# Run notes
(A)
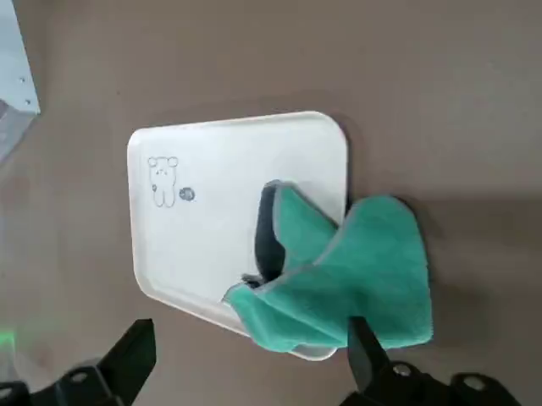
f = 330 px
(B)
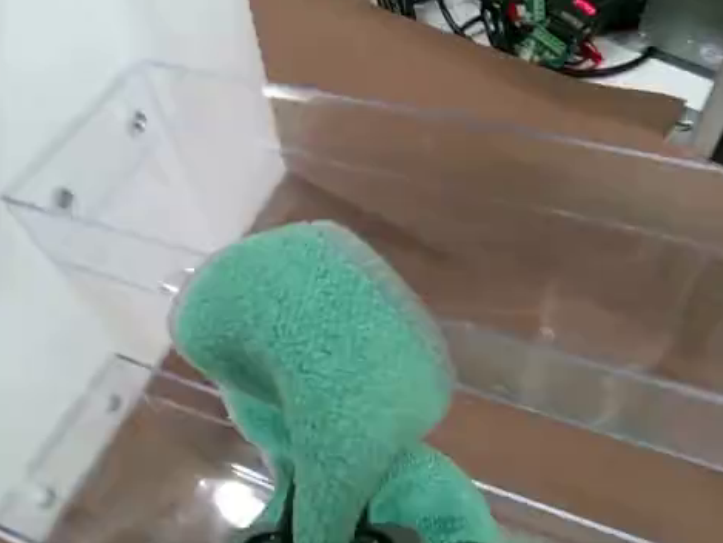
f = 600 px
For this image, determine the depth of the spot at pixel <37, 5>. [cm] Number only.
18.4

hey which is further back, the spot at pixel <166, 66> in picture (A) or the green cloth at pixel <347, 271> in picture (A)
spot at pixel <166, 66> in picture (A)

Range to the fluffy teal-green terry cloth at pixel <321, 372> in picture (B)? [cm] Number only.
11.8

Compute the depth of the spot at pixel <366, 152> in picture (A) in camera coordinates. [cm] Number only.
25.9

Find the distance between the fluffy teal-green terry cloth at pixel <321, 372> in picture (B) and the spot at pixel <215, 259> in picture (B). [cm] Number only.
3.5

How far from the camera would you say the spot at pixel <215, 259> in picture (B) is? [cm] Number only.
13.1

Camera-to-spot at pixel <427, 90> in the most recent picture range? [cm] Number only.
40.8

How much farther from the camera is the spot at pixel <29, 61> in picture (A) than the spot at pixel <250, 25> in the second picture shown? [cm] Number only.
32.2

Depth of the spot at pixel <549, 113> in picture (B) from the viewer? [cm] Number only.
37.8

